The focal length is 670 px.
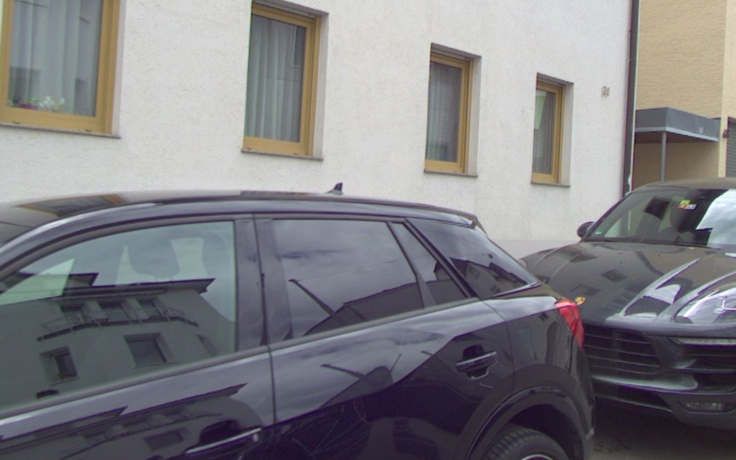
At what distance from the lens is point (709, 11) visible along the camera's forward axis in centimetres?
1263

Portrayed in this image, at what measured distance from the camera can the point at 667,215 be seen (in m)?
6.38

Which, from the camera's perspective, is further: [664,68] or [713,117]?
[664,68]

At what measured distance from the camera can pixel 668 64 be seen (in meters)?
13.2

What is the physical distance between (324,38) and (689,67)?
948 cm

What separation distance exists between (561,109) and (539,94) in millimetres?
478

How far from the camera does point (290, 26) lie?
6.43 metres

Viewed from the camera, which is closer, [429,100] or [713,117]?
[429,100]

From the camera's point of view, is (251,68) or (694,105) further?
(694,105)

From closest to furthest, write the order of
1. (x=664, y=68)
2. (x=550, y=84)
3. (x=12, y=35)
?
(x=12, y=35)
(x=550, y=84)
(x=664, y=68)

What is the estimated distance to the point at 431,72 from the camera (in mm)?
7657

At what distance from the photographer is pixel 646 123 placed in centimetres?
1141

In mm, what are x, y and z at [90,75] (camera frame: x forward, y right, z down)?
(5123, -2173, -1164)

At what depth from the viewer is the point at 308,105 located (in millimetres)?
6365

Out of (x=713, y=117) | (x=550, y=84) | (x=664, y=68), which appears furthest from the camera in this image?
(x=664, y=68)

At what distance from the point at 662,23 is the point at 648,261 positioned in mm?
10750

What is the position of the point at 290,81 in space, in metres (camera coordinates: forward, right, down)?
(6.44, -0.76, -1.39)

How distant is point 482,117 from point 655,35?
760 centimetres

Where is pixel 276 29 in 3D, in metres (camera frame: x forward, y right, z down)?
(6.32, -0.88, -1.85)

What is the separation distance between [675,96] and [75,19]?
1158cm

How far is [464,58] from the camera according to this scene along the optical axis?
773cm

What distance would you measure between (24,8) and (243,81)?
175cm

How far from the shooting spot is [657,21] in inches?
528
